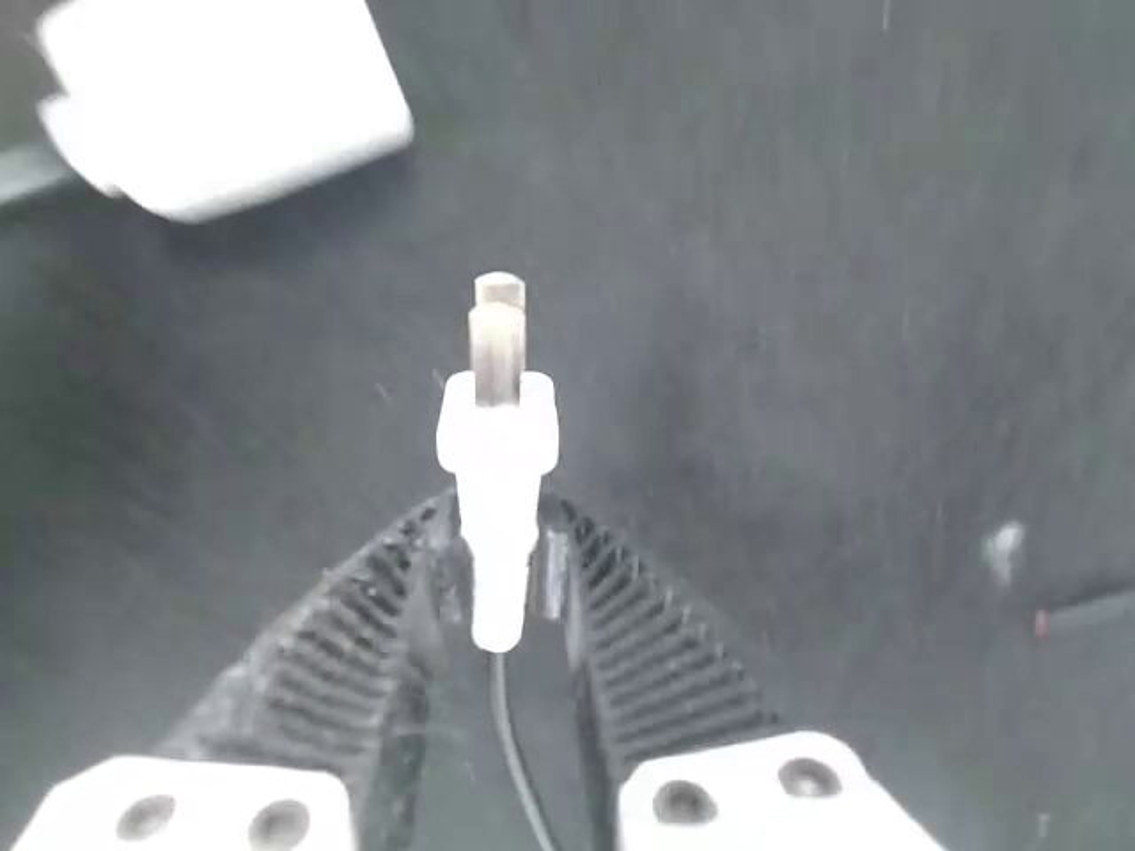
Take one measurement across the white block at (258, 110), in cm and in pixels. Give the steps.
True span ~ 6.5 cm
Edge pixels: (39, 110), (408, 110)
Apparent span = 408 - 39 = 369 px
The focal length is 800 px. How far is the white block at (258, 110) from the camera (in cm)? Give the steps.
Depth = focal length * true span / apparent span = 800 * 6.5 / 369 = 14.1 cm
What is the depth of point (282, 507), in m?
0.158
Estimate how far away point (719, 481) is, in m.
0.166
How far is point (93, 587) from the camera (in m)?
0.157
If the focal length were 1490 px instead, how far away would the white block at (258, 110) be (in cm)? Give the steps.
Depth = focal length * true span / apparent span = 1490 * 6.5 / 369 = 26.2 cm
